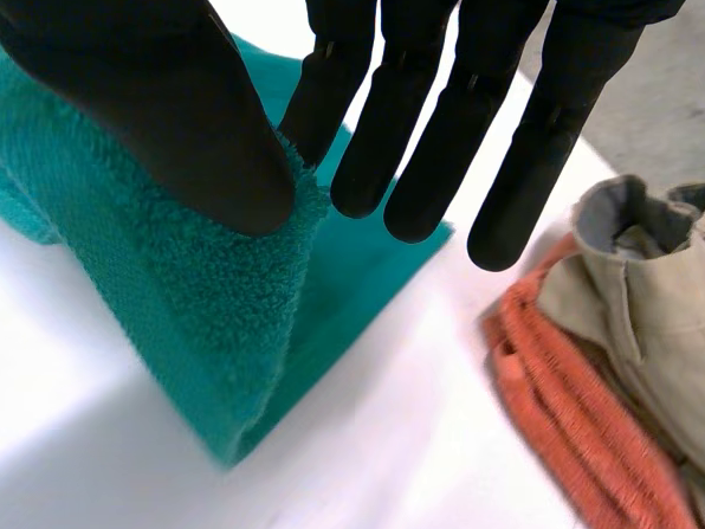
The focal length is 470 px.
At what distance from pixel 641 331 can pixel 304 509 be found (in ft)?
0.60

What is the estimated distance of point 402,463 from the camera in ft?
0.81

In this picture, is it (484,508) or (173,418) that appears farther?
(484,508)

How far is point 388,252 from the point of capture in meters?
0.32

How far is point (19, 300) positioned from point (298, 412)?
0.443 ft

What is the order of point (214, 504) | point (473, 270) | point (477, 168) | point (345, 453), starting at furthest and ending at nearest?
1. point (477, 168)
2. point (473, 270)
3. point (345, 453)
4. point (214, 504)

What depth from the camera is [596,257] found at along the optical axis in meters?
0.25

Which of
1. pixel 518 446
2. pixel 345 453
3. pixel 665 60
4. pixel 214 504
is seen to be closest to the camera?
pixel 214 504

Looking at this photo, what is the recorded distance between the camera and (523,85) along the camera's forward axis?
60.0 cm

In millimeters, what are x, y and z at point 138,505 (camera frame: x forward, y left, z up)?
(183, 84, -95)

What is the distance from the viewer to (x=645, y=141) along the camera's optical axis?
22.48 inches

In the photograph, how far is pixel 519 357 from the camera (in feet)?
0.93

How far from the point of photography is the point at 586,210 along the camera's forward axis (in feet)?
1.13

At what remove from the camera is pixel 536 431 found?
282 millimetres

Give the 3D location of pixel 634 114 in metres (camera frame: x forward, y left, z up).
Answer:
(0.565, -0.347, 0.185)

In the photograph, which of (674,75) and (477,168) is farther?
(674,75)

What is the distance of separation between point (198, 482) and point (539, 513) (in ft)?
0.65

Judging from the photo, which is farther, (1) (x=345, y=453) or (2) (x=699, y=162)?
(2) (x=699, y=162)

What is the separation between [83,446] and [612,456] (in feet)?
0.87

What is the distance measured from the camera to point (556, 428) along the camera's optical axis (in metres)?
0.28

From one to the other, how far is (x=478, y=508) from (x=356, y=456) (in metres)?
0.08

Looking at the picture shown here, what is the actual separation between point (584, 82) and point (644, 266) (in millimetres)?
143

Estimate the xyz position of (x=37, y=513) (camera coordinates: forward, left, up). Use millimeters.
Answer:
(168, 114, -90)
